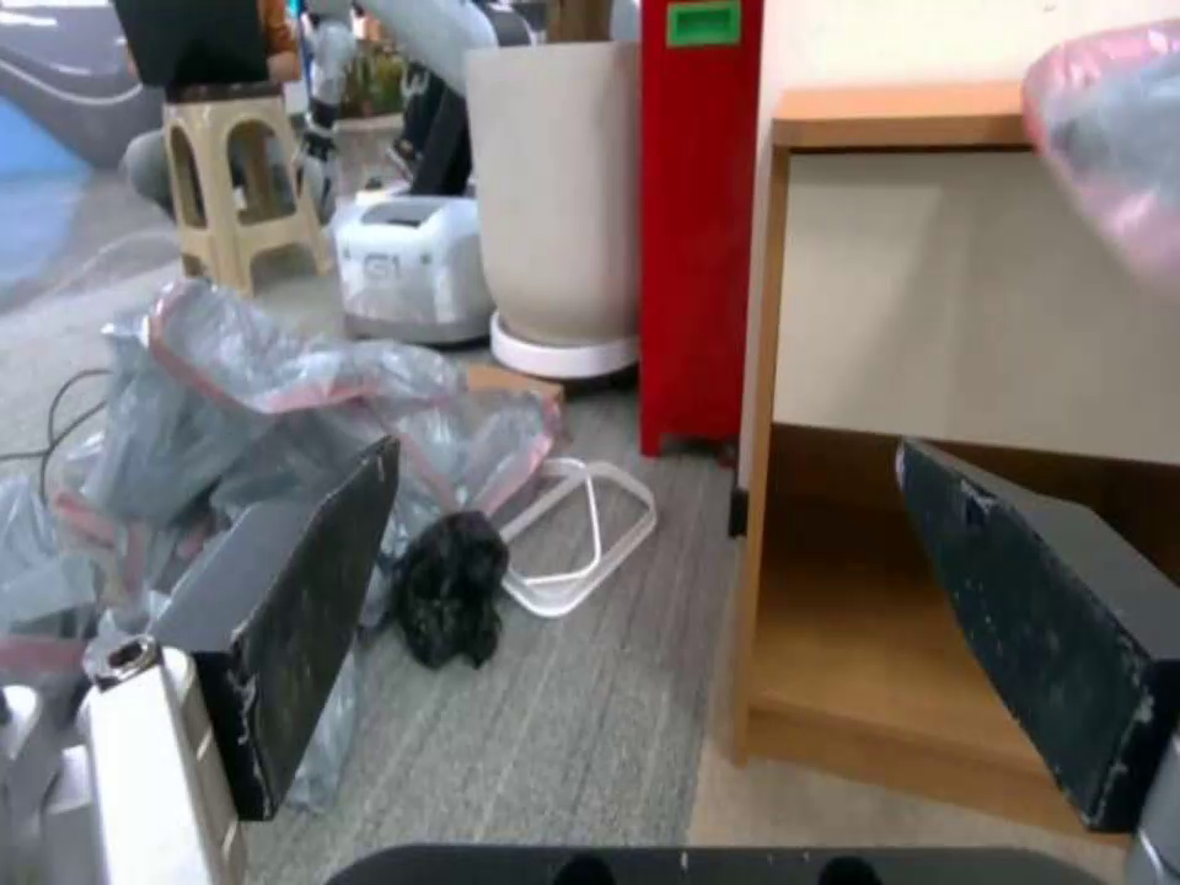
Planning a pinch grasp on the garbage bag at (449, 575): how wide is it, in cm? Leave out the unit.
11.7
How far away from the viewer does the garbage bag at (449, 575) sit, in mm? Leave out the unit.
680
